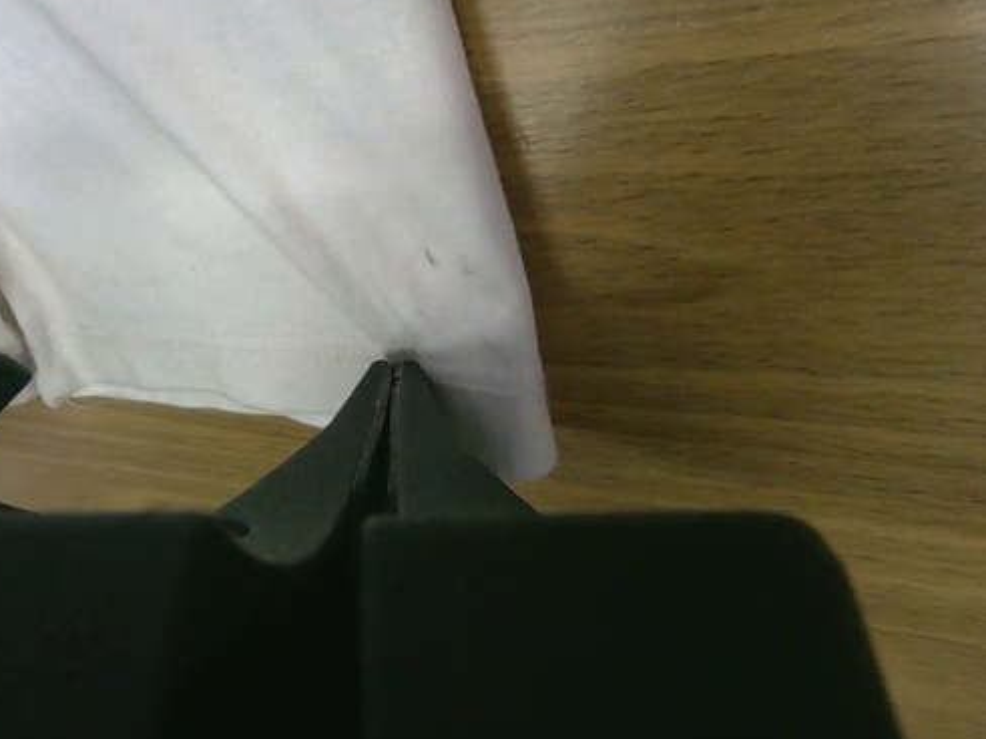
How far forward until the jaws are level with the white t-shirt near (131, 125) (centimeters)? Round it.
About 4 cm.
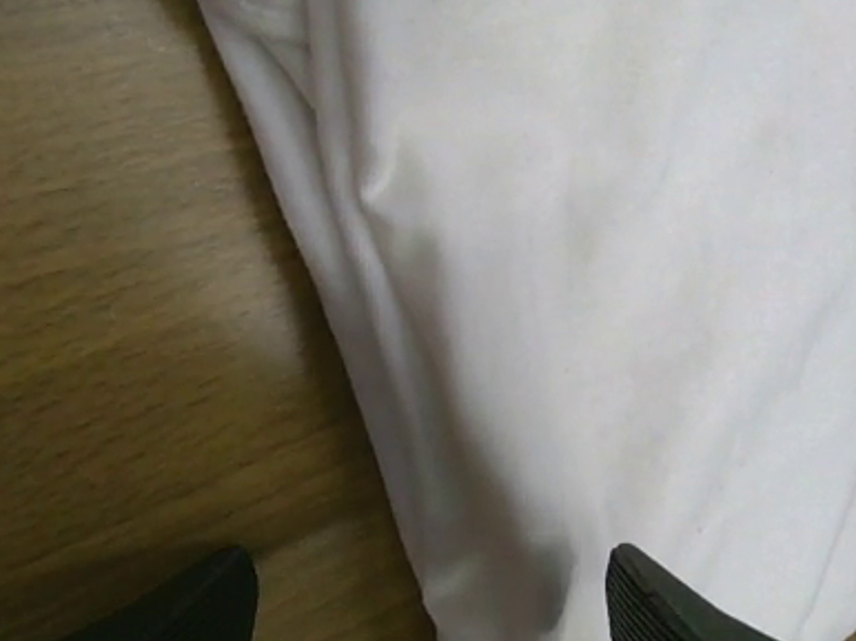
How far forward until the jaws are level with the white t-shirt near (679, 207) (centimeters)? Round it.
About 5 cm.
